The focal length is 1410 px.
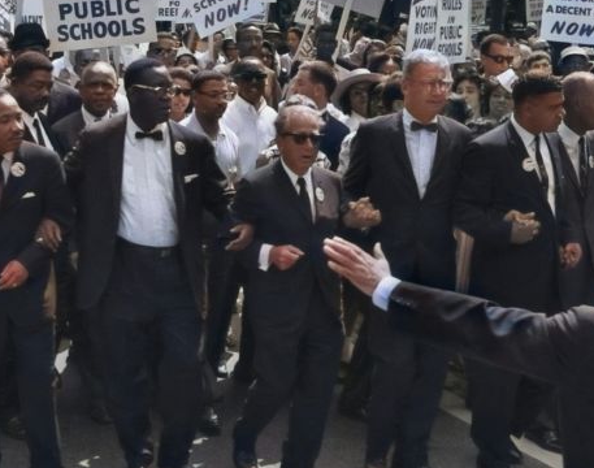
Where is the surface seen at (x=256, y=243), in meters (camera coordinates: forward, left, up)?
(6.63, 0.19, -0.05)

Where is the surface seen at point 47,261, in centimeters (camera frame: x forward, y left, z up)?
(655, 116, -13)

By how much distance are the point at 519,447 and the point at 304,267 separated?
180 cm

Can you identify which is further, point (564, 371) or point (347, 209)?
point (347, 209)

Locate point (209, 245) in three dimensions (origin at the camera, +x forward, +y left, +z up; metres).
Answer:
(8.09, 0.50, -0.06)

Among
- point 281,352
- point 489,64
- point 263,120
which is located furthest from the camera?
point 489,64

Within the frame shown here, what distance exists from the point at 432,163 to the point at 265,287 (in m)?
1.01

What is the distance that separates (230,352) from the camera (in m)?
9.41

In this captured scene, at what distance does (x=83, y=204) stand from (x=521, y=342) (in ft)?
11.2

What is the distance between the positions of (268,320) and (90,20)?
298cm

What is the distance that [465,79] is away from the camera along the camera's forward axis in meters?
11.0

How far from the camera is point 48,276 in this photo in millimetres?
6643

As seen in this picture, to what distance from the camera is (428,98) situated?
6.71 meters

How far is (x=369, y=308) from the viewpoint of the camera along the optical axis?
7587 mm

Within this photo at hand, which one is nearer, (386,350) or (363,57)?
(386,350)

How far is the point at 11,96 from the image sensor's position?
6.57 m

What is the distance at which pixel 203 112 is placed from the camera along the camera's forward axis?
8.16 metres

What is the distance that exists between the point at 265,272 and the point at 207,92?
67.6 inches

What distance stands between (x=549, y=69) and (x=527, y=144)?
166 inches

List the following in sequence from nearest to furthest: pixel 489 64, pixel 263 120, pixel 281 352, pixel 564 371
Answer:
1. pixel 564 371
2. pixel 281 352
3. pixel 263 120
4. pixel 489 64

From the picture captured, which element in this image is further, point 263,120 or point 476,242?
point 263,120

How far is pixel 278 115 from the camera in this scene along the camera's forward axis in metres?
6.66

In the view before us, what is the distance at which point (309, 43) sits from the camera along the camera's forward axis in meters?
14.1
